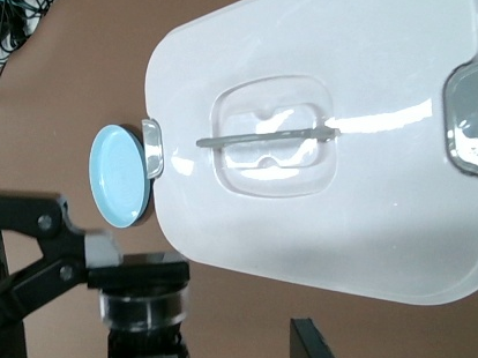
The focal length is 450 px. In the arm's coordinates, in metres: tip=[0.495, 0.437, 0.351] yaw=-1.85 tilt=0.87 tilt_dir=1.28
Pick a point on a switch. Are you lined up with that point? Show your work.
Switch: at (148, 348)
Where the gripper would land, going straight down: (158, 326)
Gap right in the image ≈ 0.004 m
Gap up in the image ≈ -0.004 m
Image right, in the arm's axes = (cos(yaw), sin(yaw)) = (cos(-1.85), sin(-1.85)) = (-0.276, -0.961)
Image up, in the arm's axes = (-sin(yaw), cos(yaw)) = (0.961, -0.276)
Move = gap right * image right + gap up * image up = 0.004 * (-0.276, -0.961) + (-0.004) * (0.961, -0.276) = (-0.005, -0.003) m
Target = tip + move = (0.495, 0.437) + (-0.005, -0.003) = (0.490, 0.434) m
Length of the move = sqrt((-0.005)^2 + (-0.003)^2) = 0.006 m
Lined up (within 0.02 m)? 0.006 < 0.02, so yes
